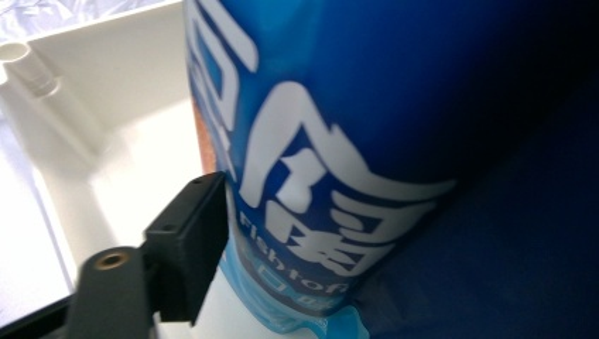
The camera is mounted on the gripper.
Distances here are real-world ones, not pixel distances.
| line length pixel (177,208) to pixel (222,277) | 121 mm |
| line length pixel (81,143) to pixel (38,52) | 58 mm |
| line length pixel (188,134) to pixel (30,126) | 96 mm |
